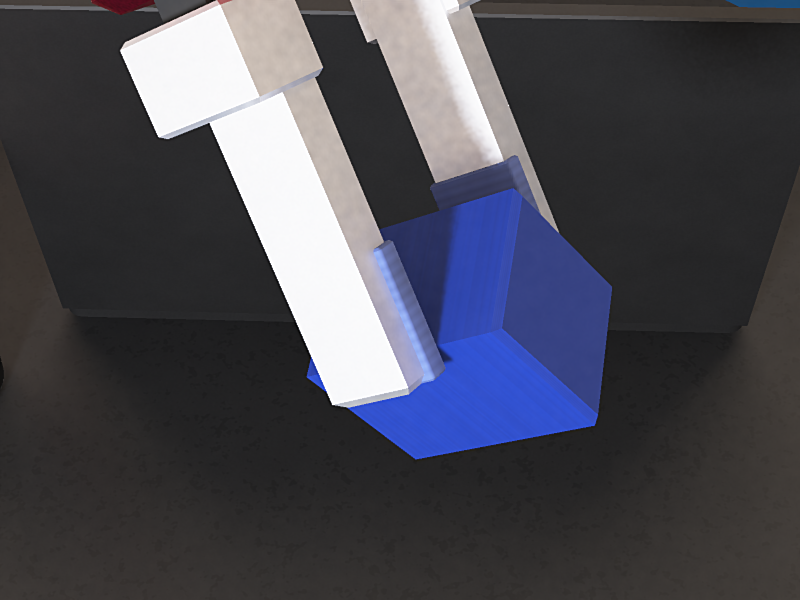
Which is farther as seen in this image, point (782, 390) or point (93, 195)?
point (782, 390)

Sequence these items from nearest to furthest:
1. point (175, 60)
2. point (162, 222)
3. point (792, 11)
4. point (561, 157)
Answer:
point (175, 60) < point (792, 11) < point (561, 157) < point (162, 222)

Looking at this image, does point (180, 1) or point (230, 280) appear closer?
point (180, 1)

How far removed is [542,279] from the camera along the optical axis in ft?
0.985

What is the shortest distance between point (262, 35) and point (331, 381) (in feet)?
0.227

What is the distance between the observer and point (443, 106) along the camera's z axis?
33.1 cm

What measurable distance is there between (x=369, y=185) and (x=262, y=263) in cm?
8.3

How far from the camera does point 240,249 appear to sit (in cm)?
71.5

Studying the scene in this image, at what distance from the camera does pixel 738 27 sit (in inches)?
22.78

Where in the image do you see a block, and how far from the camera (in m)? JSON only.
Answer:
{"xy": [496, 329], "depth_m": 0.284}

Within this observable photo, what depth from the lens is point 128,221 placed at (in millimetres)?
700

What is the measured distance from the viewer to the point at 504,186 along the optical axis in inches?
12.97

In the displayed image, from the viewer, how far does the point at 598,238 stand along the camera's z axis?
69.6cm

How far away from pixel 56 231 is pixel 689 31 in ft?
1.027

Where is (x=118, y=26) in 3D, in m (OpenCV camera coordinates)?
(-0.112, -0.109, 0.592)

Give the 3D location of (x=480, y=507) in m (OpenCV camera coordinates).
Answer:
(0.037, 0.095, 0.681)

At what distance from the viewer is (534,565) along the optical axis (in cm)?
65.8

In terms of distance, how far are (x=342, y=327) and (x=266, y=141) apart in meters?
0.038
